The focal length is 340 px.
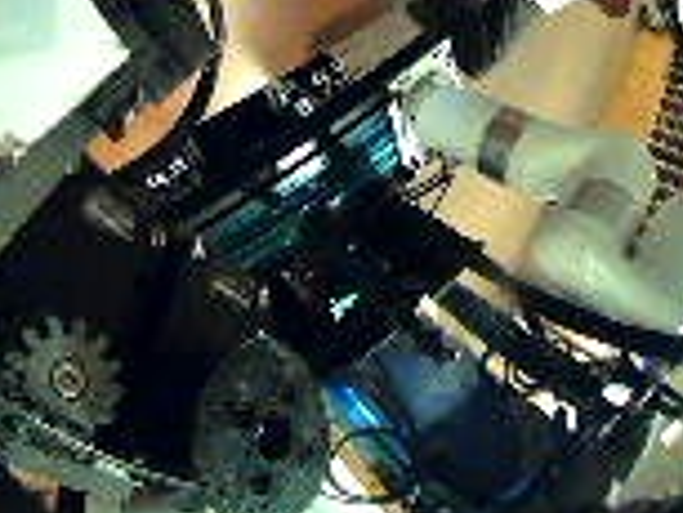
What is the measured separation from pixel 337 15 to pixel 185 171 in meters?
0.255

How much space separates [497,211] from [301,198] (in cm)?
302.5

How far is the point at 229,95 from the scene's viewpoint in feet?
0.785

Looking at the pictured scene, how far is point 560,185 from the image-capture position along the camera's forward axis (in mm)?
344

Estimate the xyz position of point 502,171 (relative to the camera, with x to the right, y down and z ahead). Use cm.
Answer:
(18.6, -7.9, 38.5)

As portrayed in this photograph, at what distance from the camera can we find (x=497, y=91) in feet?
6.238

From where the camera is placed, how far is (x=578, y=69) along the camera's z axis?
2.720 m

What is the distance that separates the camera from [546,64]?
2178 mm

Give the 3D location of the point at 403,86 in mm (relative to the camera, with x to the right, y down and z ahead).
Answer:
(88, -208, 409)

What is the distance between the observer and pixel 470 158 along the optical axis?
412 millimetres

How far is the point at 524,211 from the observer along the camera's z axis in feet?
12.133

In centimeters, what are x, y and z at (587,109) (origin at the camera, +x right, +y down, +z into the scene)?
(307.7, -130.4, 356.2)

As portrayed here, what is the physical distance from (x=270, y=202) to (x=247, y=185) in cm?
4.5

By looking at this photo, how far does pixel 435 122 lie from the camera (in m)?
0.427

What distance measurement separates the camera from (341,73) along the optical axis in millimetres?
400

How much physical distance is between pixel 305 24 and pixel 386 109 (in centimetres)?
21.6

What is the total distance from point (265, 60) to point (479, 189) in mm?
2581
